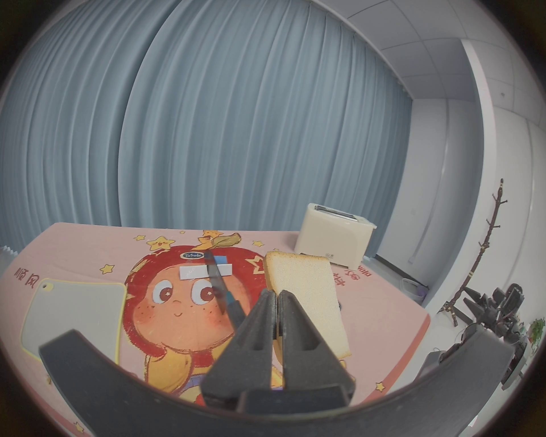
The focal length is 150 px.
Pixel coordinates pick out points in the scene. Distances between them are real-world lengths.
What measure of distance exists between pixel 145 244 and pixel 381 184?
227.2cm

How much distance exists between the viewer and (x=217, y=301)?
24.9 cm

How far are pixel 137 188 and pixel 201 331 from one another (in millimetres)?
1001

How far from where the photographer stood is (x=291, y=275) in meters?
0.094

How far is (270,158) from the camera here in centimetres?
101.7

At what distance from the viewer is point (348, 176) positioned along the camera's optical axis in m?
1.388

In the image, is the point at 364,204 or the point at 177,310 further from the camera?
the point at 364,204

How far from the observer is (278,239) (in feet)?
1.859

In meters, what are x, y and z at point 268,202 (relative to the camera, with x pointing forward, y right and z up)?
(1.143, -0.030, 0.126)

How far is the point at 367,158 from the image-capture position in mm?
1403

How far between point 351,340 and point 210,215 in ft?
3.320

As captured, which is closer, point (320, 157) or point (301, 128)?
point (301, 128)

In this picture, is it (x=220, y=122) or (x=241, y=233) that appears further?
(x=220, y=122)

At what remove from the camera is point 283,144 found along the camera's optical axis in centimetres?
102.0

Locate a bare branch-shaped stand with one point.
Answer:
(481, 255)

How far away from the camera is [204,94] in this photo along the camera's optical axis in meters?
0.692

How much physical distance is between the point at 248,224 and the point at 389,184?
1978 mm

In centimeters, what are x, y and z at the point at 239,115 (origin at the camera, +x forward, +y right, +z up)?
(82.9, -21.8, 66.6)
